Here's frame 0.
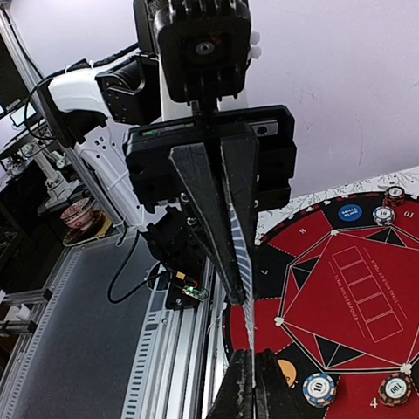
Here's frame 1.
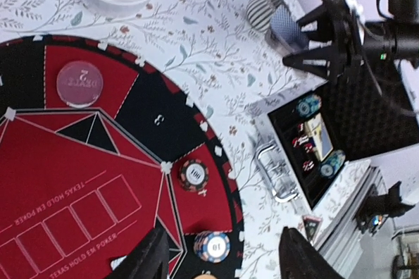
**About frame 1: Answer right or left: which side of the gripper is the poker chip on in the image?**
left

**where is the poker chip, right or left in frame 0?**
right

